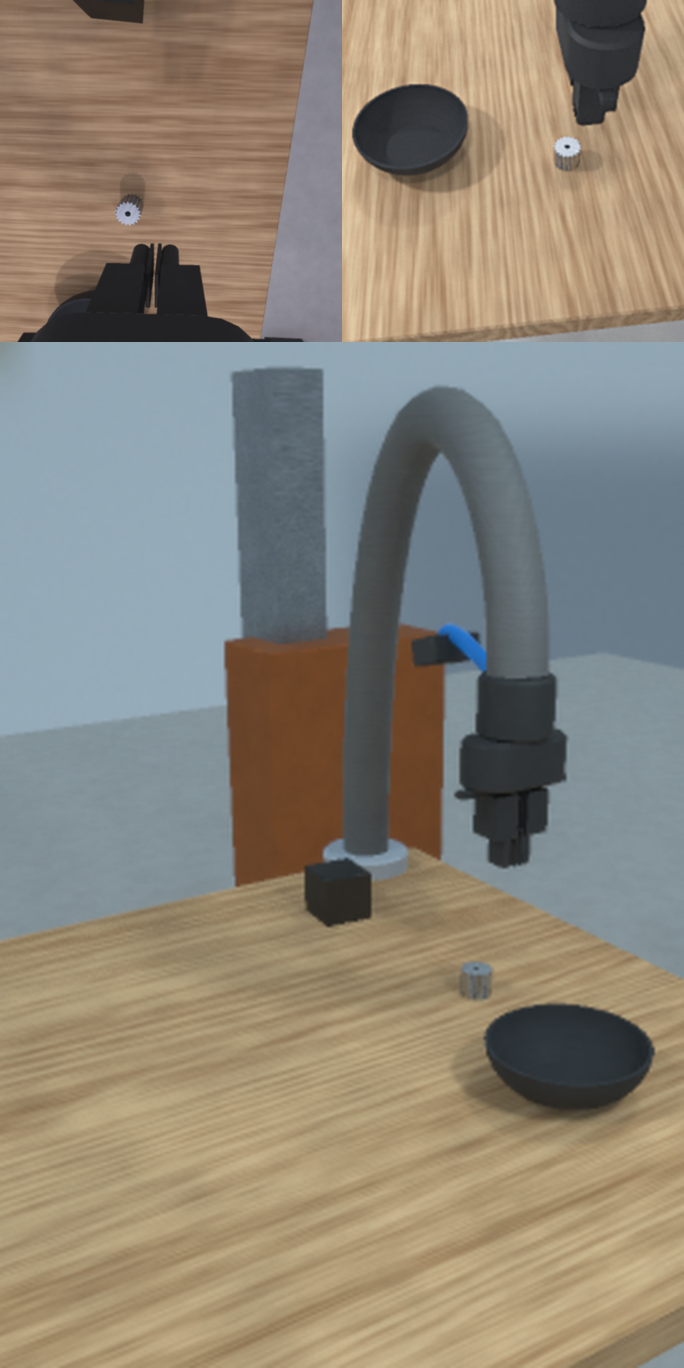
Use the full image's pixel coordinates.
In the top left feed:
The point at (291,26) and the gear at (131,206): distance? Report lengths in inches.
8.9in.

Work out how far the gear at (131,206) is from the camera's viewpoint. Report lengths in inches.
9.7in.

Tell which is farther away: the point at (204,276) or the point at (310,261).
The point at (310,261).

So is the point at (185,101) further from the camera than 4in, would you say?
Yes.

The point at (183,225) — depth? Report lengths in inches.
10.9in.

